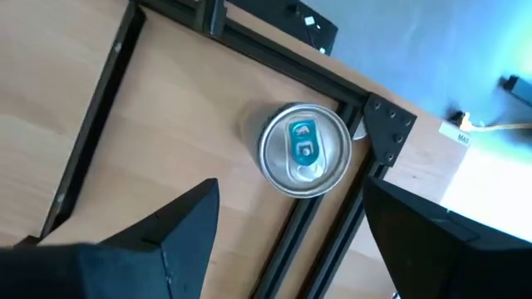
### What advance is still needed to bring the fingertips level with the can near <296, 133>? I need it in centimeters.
Approx. 4.2 cm.

